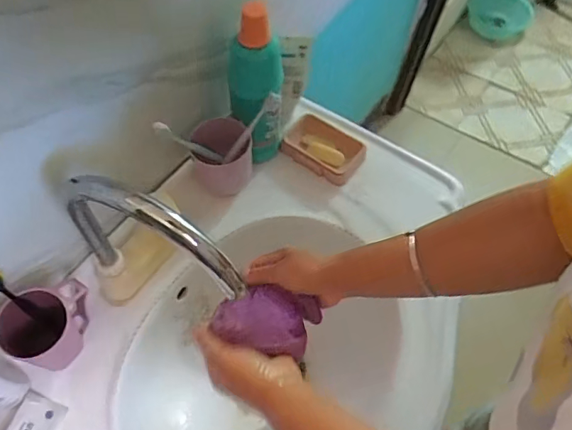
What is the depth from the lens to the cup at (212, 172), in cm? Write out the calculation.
Opposite edges: (221, 116), (221, 197)
Physical size parallel to the image plane ≈ 11.6 cm
Apparent size = 197 − 116 = 81 px
Focal length ≈ 460 px
Depth = focal length × physical size ÷ apparent size = 460 × 11.6 ÷ 81 = 65.9 cm
